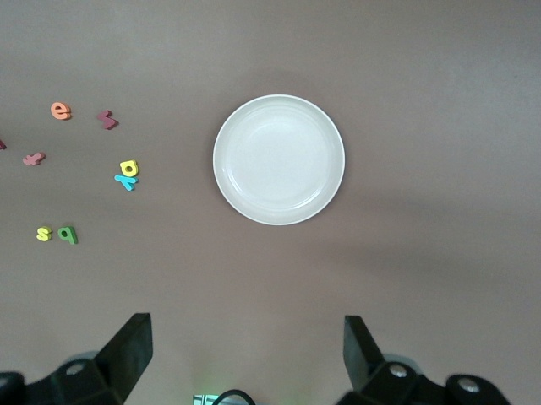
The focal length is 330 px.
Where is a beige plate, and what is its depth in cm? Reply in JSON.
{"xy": [277, 159], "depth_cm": 51.3}
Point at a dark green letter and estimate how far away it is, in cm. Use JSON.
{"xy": [68, 234], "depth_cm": 56.5}
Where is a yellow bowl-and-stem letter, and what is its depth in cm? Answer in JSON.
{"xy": [129, 168], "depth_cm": 53.4}
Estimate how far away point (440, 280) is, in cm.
56.1
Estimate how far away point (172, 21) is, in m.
0.469
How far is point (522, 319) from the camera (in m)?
0.574
